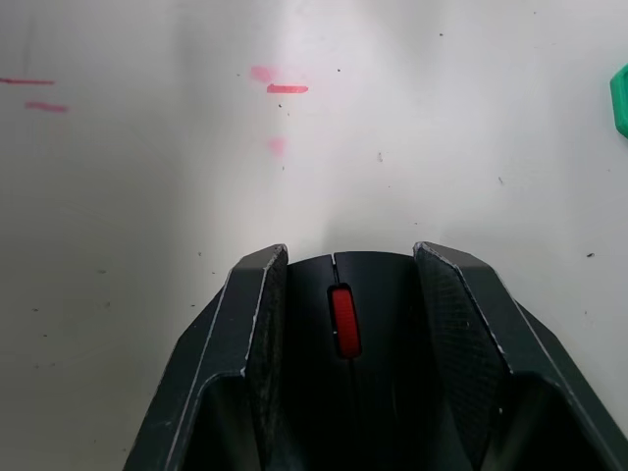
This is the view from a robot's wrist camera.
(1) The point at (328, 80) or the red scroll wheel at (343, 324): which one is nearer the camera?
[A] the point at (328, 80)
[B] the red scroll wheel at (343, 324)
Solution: B
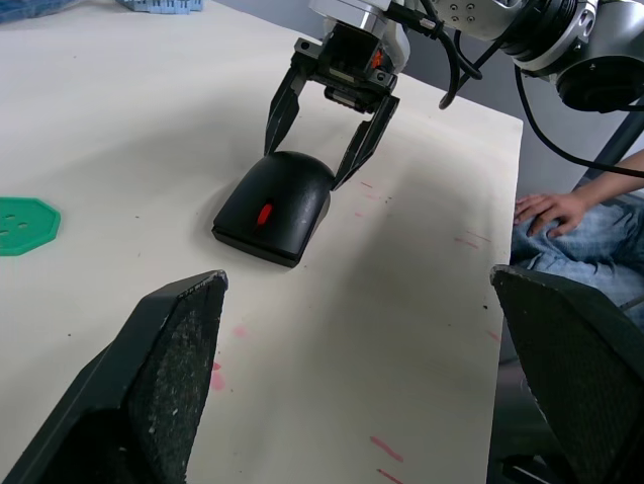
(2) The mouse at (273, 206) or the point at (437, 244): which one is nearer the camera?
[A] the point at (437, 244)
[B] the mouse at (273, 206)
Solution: B
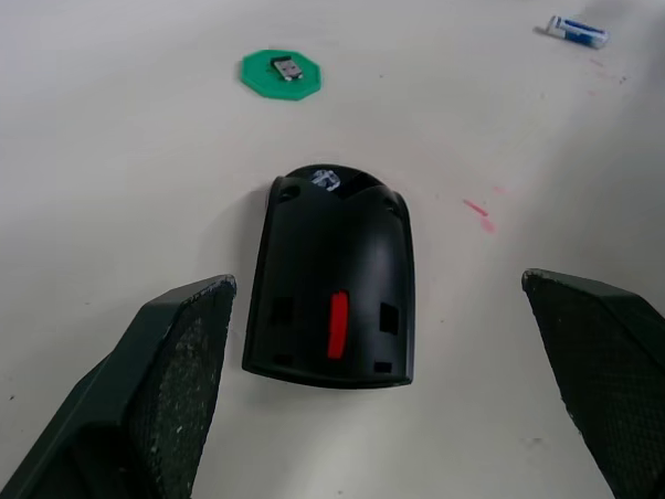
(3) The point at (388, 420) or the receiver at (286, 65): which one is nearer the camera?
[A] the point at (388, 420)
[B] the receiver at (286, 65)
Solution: A
